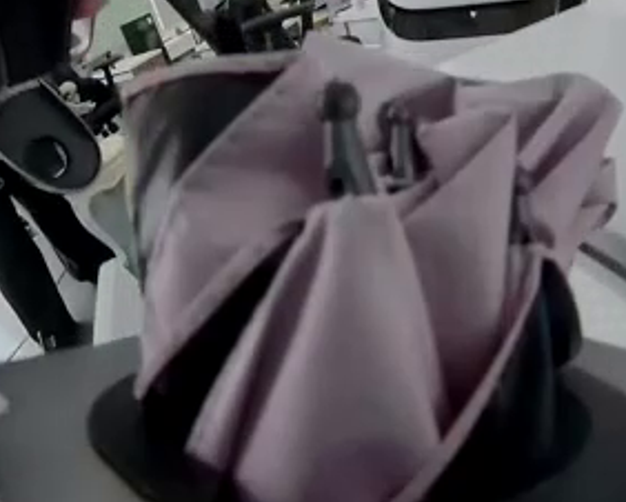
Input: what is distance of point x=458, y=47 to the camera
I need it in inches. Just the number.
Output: 28.5
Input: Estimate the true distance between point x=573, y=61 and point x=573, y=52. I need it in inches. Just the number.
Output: 0.8
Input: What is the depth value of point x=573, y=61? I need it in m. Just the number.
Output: 0.191
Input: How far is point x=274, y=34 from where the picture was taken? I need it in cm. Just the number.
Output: 91.6
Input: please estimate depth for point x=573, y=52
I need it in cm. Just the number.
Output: 19.8
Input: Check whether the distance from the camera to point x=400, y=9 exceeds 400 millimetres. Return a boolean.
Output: True
